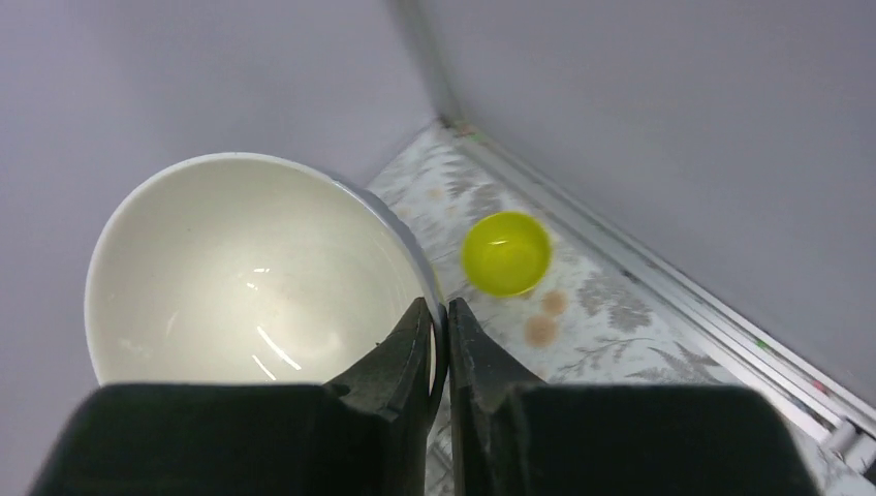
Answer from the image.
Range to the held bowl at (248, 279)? 17.6 centimetres
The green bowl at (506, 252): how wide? 11.4 centimetres
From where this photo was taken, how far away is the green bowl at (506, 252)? 59.9 centimetres
